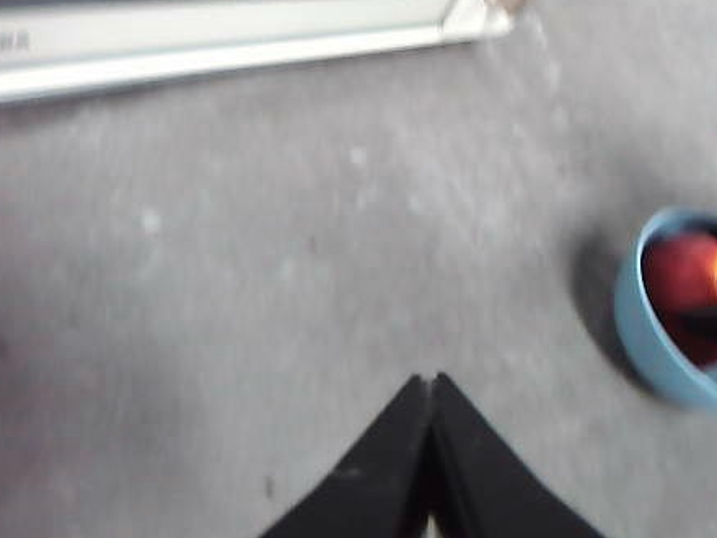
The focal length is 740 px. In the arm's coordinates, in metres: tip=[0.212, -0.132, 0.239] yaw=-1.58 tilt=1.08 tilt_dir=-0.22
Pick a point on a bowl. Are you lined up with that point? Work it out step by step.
Bowl: at (664, 370)
Where the gripper would land if lowered vertically: below the picture
Offset right in the picture ≈ 0.206 m
Offset up in the picture ≈ 0.133 m
Picture right, in the arm's axes = (cos(yaw), sin(yaw)) = (cos(-1.58), sin(-1.58)) = (-0.009, -1.000)
Picture up, in the arm's axes = (-sin(yaw), cos(yaw)) = (1.000, -0.009)
Move = offset right * picture right + offset up * picture up = 0.206 * (-0.009, -1.000) + 0.133 * (1.000, -0.009) = (0.131, -0.207) m
Goal = tip + move = (0.212, -0.132) + (0.131, -0.207) = (0.343, -0.339) m
Length of the move = sqrt(0.131^2 + (-0.207)^2) = 0.245 m
Lined up (within 0.02 m)? 0.245 >= 0.02, so no
